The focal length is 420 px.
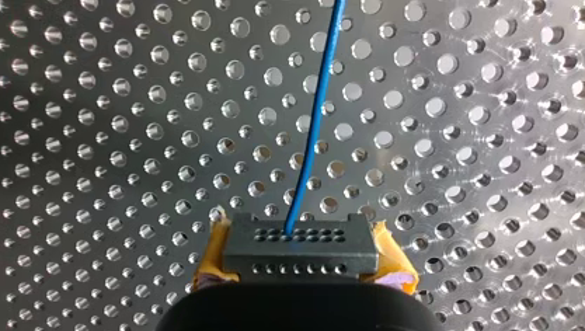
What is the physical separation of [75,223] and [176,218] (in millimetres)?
65

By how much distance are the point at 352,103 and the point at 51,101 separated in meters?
0.165

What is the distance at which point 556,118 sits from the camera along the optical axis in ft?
0.645

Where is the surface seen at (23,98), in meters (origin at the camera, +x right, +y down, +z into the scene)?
(-0.151, -0.037, 0.239)

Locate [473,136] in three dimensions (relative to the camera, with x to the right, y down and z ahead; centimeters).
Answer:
(8.7, -1.4, 20.4)

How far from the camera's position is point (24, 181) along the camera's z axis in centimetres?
25.1

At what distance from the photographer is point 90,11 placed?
22.0 cm

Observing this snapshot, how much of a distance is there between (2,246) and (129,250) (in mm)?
87

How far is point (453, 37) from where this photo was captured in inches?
7.68

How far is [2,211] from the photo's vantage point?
26.0 cm

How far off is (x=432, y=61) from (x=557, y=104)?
0.060 m

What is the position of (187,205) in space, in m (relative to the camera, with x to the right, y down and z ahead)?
(-0.061, 0.023, 0.243)

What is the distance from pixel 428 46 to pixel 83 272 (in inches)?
9.37

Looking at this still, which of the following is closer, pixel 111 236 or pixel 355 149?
pixel 355 149

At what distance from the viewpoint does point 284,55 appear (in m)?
0.209

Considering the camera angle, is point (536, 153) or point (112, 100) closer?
point (536, 153)

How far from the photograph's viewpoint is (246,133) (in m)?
0.224

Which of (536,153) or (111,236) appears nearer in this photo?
(536,153)

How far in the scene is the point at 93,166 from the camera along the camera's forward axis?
0.242 m

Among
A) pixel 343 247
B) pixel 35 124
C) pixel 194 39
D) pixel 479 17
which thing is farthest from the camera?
pixel 35 124

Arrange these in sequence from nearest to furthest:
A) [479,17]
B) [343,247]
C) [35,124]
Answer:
[343,247], [479,17], [35,124]

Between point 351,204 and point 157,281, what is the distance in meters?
0.128

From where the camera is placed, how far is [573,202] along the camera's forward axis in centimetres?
20.4
